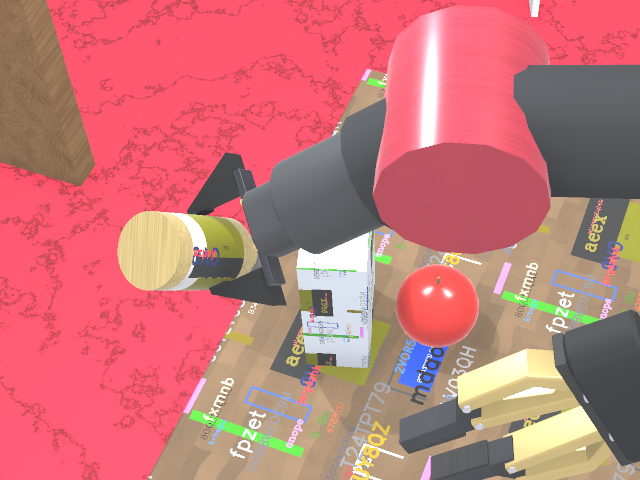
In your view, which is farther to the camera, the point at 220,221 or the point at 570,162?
the point at 220,221

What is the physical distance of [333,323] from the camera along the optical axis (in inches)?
42.82

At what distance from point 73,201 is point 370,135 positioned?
166.8cm

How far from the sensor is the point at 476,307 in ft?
3.687

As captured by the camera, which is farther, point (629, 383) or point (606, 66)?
point (606, 66)

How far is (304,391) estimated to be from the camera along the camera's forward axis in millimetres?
1133

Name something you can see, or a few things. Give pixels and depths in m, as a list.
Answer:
- bottle [184,251]: 0.813 m

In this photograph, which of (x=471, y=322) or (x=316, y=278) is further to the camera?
(x=471, y=322)

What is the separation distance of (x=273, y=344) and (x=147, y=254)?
363 millimetres

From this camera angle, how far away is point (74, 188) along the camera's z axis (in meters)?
2.371

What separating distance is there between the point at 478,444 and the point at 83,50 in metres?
2.101

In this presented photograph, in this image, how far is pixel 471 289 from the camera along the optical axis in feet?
3.682

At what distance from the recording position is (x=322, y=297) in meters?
1.056

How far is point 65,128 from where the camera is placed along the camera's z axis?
2.244 metres

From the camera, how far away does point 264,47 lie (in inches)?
101.95

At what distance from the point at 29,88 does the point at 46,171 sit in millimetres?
246

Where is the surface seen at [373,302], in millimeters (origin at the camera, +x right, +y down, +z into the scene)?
(53, 62, 1178)

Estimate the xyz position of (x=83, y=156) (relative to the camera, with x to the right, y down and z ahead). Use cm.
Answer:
(-46.4, -16.4, 234.2)
